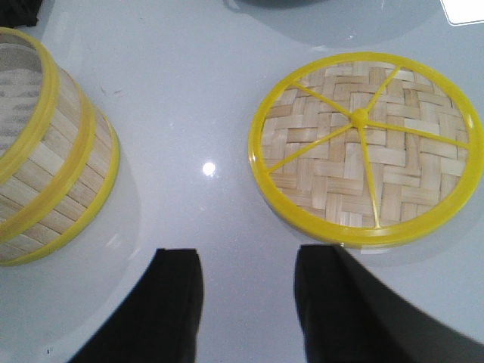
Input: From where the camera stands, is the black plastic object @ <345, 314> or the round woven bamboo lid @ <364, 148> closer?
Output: The black plastic object.
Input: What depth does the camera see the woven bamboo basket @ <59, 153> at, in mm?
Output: 342 mm.
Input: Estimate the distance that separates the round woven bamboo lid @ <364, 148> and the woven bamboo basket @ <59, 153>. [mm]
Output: 277 mm.
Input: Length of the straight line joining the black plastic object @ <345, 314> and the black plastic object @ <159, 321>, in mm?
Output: 40 mm.
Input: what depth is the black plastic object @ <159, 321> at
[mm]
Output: 78 mm.
